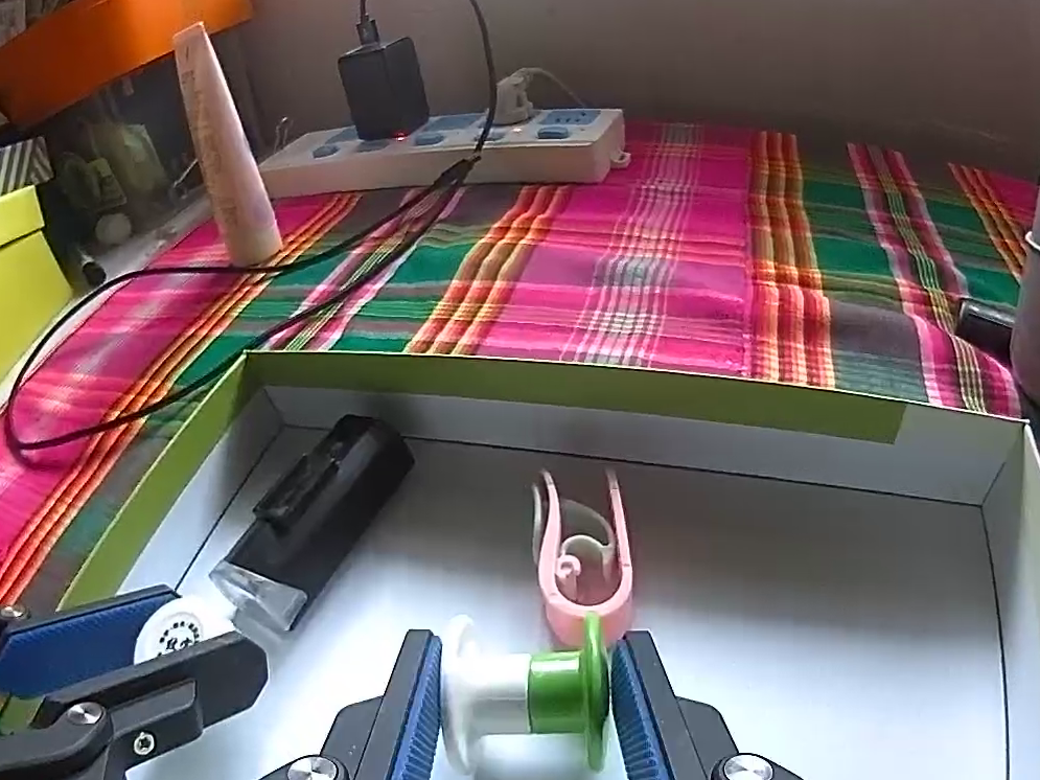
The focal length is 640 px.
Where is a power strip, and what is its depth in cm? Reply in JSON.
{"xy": [563, 142], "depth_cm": 32.2}
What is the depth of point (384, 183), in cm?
37.2
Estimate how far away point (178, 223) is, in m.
0.43
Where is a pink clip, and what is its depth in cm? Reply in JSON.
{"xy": [580, 563], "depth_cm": 14.9}
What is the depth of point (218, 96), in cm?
26.0
